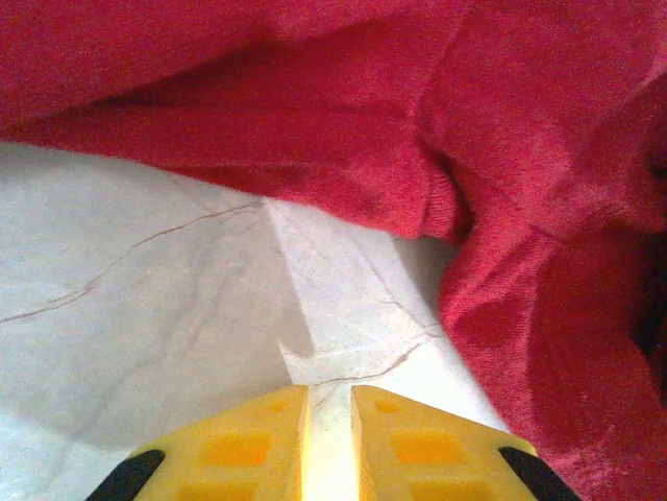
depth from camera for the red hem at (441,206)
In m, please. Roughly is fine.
Somewhere near 0.09 meters.

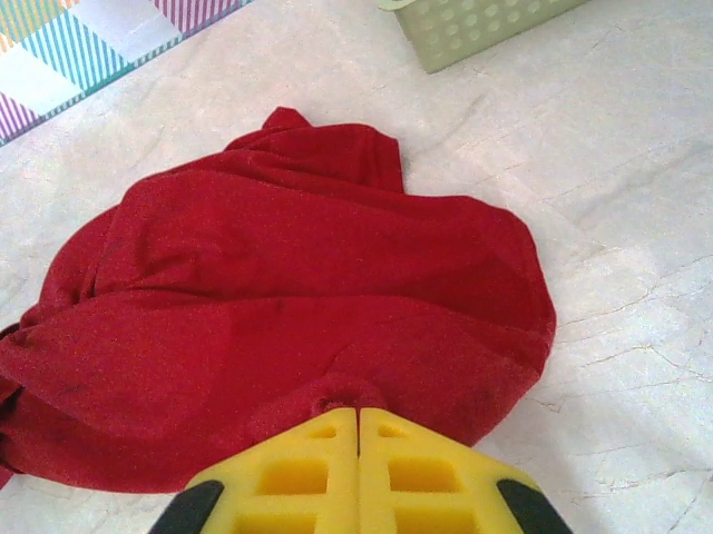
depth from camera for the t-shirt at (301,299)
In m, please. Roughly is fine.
Somewhere near 0.33 meters.

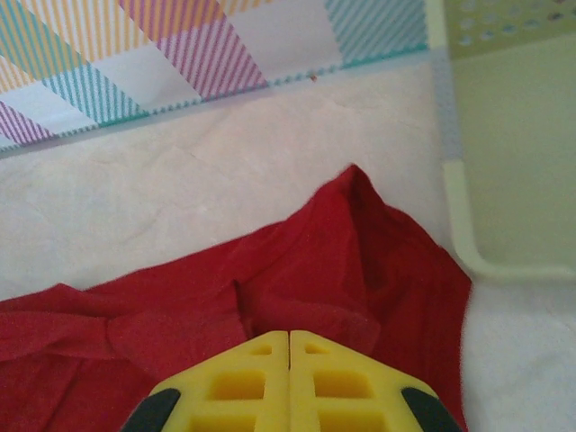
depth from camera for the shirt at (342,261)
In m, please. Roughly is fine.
Somewhere near 0.25 meters.

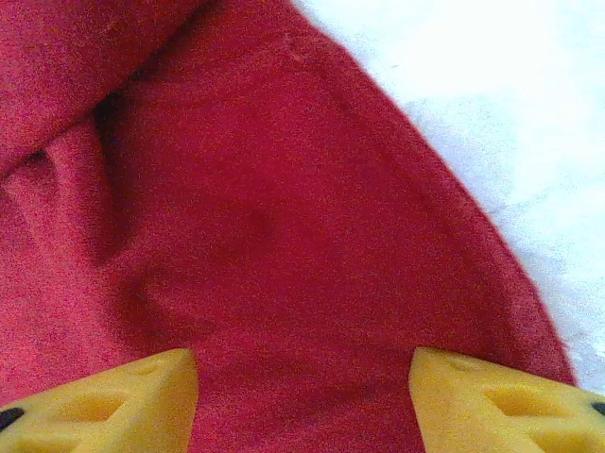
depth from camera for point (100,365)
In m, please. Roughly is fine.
Somewhere near 0.11 meters.

